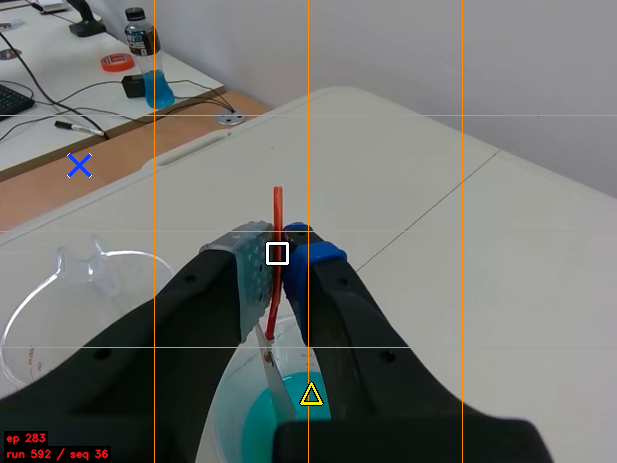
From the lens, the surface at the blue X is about 802mm away.
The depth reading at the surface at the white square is 126mm.
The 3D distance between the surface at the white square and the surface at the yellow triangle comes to 154mm.
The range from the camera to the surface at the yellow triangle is 244mm.
